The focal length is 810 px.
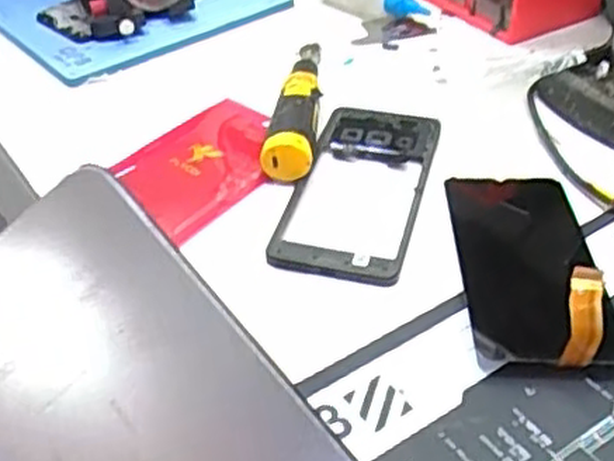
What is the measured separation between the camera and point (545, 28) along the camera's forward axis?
0.647m

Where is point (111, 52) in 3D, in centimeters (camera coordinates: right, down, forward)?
(-15.6, -14.2, 64.1)

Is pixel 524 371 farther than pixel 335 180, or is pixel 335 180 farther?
pixel 335 180

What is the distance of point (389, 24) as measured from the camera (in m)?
0.670

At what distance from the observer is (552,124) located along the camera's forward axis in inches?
21.46

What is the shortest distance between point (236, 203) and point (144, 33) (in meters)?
0.231

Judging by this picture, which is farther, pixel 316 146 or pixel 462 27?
pixel 462 27

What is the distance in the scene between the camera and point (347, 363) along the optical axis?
395 mm

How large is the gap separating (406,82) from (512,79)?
0.077 m

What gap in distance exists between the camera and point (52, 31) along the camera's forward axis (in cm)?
67.3

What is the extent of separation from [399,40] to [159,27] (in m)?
0.196

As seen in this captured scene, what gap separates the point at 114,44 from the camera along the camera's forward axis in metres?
0.647

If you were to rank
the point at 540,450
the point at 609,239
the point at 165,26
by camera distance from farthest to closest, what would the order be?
1. the point at 165,26
2. the point at 609,239
3. the point at 540,450

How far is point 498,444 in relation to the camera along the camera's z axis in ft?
1.166

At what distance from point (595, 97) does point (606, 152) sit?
3.6 cm

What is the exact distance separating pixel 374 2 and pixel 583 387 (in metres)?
0.393

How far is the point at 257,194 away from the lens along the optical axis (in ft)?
1.657

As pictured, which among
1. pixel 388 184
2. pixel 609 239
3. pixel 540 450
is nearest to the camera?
pixel 540 450

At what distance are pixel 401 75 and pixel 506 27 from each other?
3.98 inches

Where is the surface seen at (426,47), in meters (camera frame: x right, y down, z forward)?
(0.094, -0.145, 0.644)

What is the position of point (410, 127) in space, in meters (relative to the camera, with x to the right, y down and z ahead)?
(0.069, -0.069, 0.543)

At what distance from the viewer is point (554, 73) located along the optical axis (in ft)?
1.843

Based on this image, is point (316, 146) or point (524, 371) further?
point (316, 146)
